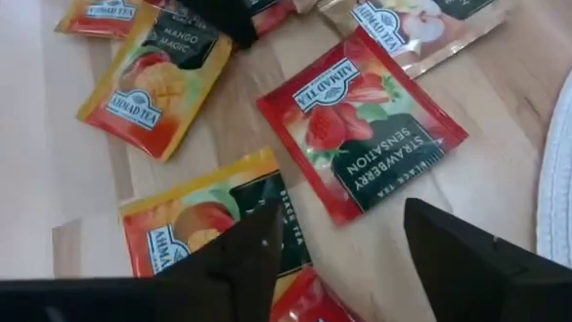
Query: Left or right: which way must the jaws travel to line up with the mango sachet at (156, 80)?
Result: Left
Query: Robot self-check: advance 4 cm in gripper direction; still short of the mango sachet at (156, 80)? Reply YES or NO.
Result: YES
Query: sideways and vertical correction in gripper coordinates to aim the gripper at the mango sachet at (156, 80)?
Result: 9.2 cm left and 3.5 cm up
